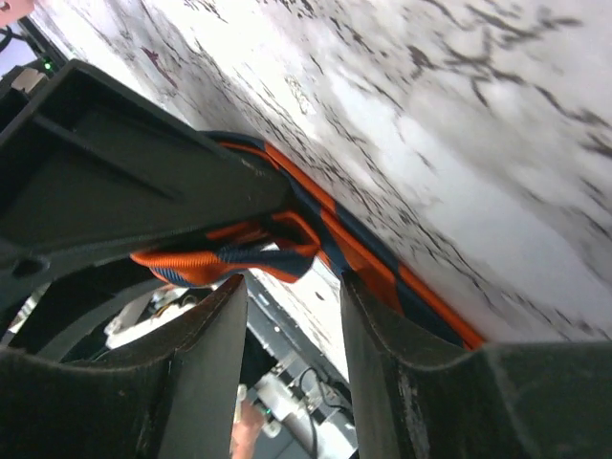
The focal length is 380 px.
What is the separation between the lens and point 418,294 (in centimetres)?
11.6

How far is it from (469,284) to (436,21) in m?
0.064

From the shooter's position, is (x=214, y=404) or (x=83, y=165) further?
(x=83, y=165)

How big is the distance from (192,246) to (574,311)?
11.1cm

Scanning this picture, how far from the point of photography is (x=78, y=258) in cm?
11.3

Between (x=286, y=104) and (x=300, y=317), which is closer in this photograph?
(x=286, y=104)

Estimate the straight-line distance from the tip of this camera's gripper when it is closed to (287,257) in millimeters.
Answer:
13

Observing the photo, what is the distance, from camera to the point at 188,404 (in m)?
0.071

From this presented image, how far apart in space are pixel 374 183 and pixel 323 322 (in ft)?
0.575

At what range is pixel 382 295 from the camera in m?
0.134

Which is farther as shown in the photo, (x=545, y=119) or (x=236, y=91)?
(x=236, y=91)

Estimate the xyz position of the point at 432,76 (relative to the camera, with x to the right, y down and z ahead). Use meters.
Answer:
(0.021, -0.027, 0.064)

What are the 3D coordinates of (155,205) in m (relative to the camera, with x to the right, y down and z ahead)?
(-0.051, -0.009, 0.125)

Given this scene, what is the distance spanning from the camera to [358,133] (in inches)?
3.60

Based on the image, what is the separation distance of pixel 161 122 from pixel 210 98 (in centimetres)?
3.0

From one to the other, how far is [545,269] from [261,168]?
0.098 metres

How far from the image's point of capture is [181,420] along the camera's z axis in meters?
0.067

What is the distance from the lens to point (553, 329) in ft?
0.269

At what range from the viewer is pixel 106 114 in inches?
5.18

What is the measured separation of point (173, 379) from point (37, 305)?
3.81 inches

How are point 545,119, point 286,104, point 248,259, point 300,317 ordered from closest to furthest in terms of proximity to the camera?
point 545,119
point 286,104
point 248,259
point 300,317

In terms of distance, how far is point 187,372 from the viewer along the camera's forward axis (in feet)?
0.232

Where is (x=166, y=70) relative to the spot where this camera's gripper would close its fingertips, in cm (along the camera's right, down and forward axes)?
(-6.0, -9.4, 2.4)

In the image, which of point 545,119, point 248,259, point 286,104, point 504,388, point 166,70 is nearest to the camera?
point 504,388

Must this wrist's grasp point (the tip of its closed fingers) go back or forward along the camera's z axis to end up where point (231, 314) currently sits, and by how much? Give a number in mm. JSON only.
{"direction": "back", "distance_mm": 39}

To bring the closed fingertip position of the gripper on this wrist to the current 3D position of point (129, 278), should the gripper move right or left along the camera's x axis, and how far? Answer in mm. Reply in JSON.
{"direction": "left", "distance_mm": 65}

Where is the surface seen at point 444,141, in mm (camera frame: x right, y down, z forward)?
(26, -17, 72)
